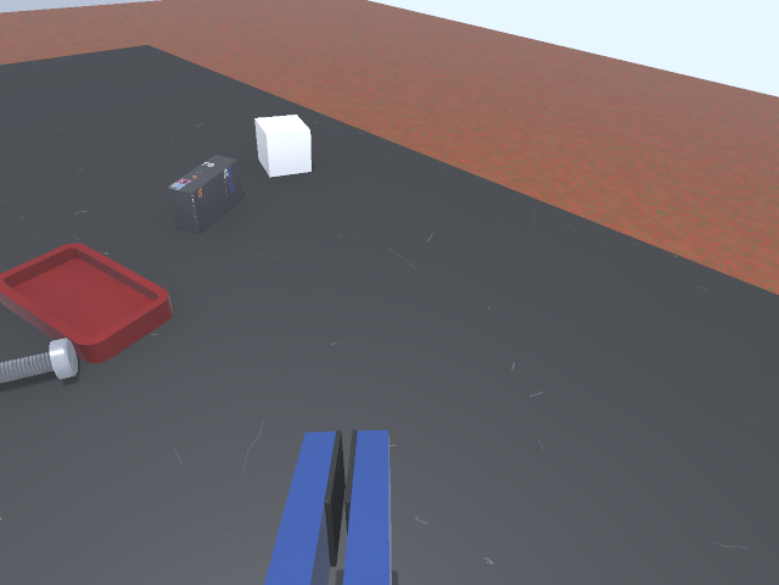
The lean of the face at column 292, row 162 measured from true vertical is 0°.
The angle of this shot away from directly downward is 51°.
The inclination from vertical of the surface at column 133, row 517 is 90°.
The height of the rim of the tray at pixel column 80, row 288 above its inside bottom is 0.8 cm.
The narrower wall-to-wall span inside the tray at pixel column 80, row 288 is 4.2 cm.
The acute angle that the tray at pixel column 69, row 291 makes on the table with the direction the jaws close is 32°.
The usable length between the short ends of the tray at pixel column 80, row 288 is 8.0 cm.
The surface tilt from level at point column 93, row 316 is 0°.
